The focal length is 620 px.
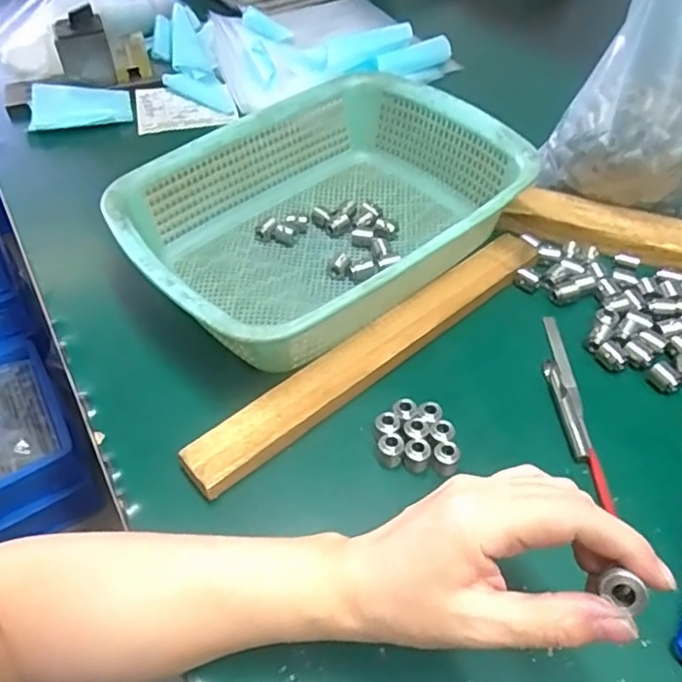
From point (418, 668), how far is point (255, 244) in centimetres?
34.9

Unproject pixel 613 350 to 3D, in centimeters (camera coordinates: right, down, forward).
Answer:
(19.2, 0.6, 44.5)

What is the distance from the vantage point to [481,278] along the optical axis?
0.490 m

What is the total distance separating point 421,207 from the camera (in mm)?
561

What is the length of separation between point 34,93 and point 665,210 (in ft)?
2.145

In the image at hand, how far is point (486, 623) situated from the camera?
0.237 m

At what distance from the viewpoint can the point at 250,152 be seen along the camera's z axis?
540 millimetres

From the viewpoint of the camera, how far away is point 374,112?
22.62 inches

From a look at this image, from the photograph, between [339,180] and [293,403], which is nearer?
[293,403]

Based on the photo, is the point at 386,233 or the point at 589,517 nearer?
the point at 589,517

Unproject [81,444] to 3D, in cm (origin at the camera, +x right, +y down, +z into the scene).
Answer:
(-43.7, 17.3, 102.8)

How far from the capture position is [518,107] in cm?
116.2

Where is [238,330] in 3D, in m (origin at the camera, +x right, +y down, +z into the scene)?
(-0.062, -0.006, 0.374)

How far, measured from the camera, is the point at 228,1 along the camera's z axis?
2.838 feet

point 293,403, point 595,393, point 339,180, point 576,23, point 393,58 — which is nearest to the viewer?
point 293,403

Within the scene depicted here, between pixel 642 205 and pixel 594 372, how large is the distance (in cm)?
16.4

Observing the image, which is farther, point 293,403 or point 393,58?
point 393,58

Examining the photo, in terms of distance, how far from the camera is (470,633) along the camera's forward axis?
0.238 meters

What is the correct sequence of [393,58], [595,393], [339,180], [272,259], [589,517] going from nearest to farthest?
[589,517] → [595,393] → [272,259] → [339,180] → [393,58]

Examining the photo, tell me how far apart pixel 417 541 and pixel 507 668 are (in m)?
0.121

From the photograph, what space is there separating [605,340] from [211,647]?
32.9 cm

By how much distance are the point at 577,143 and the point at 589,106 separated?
0.029 metres

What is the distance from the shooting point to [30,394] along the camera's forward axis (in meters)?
1.119
